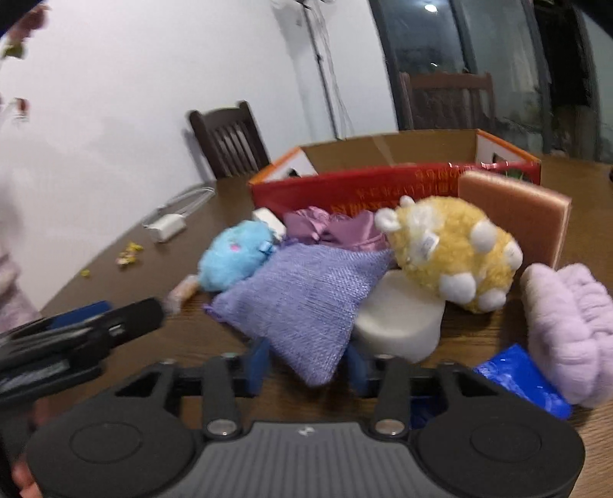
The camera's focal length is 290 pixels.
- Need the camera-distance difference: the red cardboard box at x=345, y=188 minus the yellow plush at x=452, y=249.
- 6.3in
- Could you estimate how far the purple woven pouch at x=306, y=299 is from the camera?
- 6.3in
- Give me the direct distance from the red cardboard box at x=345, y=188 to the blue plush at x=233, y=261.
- 5.2in
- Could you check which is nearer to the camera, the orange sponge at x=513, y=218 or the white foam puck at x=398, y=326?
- the white foam puck
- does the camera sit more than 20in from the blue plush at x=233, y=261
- no
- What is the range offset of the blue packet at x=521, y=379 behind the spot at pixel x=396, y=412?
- 1.2in
